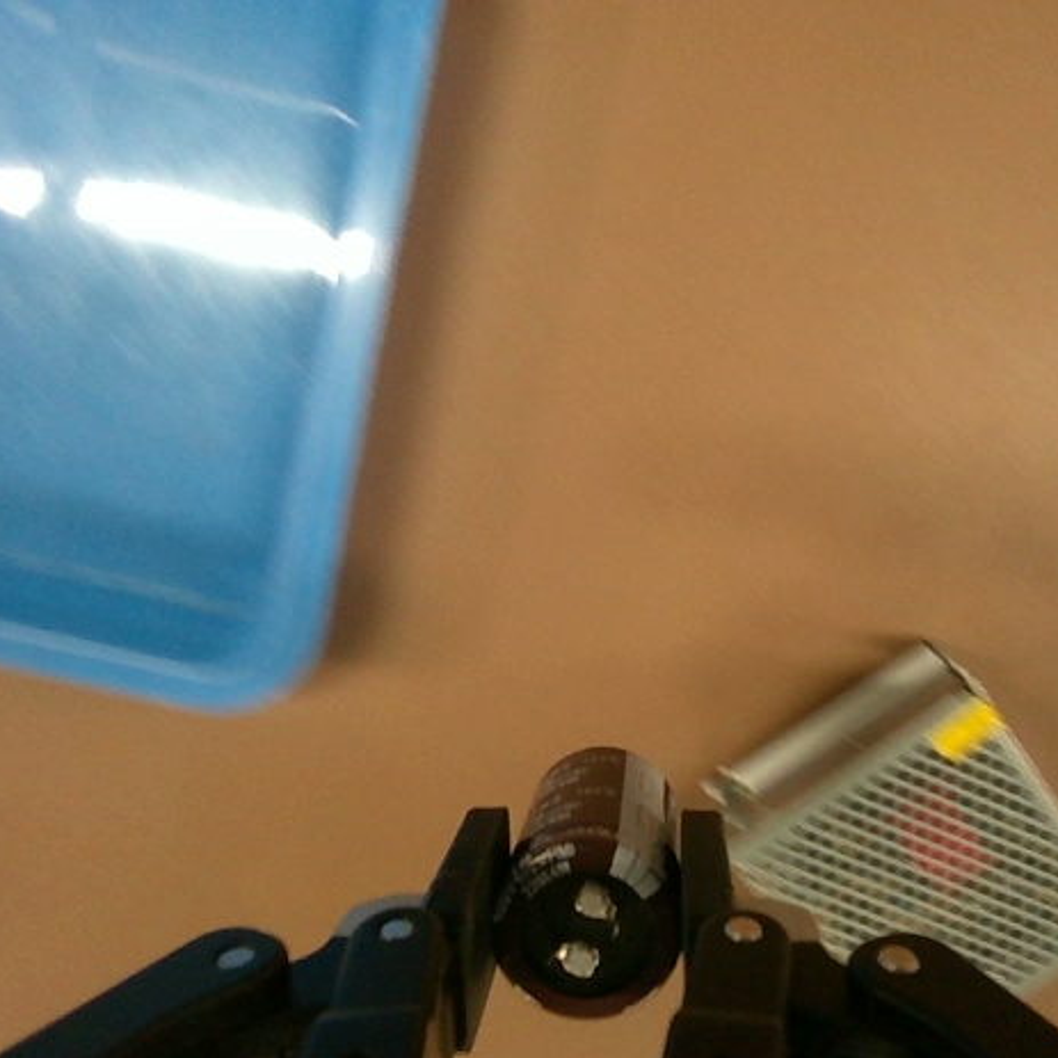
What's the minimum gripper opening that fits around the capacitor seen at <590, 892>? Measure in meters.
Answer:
That'd be about 0.027 meters.
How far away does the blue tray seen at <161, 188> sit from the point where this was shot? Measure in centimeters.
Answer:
About 27.4 centimeters.
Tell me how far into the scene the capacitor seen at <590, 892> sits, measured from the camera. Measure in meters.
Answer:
I'd estimate 0.134 meters.
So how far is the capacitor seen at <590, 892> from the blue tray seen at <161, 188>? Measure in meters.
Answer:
Just about 0.260 meters.
